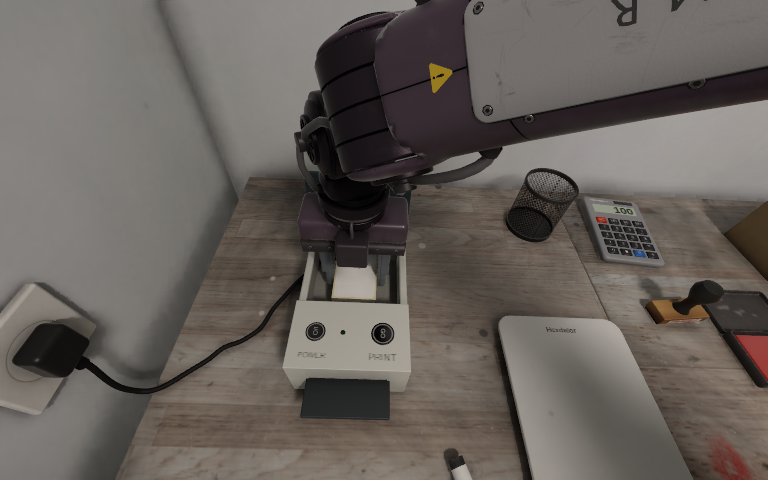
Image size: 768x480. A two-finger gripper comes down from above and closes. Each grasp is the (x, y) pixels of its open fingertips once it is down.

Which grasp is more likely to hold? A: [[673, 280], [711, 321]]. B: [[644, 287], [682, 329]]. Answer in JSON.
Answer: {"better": "A", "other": "misses"}

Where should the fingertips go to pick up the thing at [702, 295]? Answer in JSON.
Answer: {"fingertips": [[667, 294], [725, 305]]}

